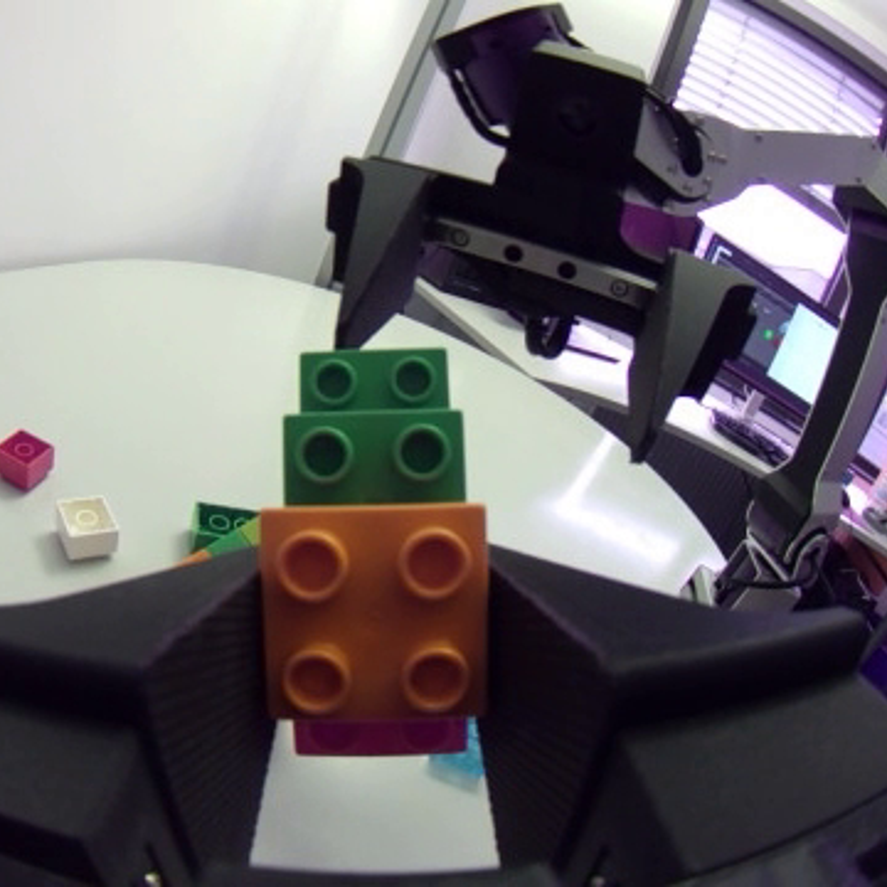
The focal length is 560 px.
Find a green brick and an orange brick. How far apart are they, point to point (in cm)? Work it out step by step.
Green brick: pixel (368, 457), depth ≈ 9.5 cm
Orange brick: pixel (375, 567), depth ≈ 8.0 cm
Difference in the image plane ≈ 1.5 cm
Depth difference = 9.5 - 8.0 = 1.5 cm
Straight-line distance = sqrt(difference in the image plane^2 + depth difference^2) = sqrt(1.5^2 + 1.5^2) = 2.1 cm
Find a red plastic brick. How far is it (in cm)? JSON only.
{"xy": [23, 454], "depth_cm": 31.5}
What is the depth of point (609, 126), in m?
0.164
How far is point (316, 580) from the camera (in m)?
0.080
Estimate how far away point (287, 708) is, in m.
0.079
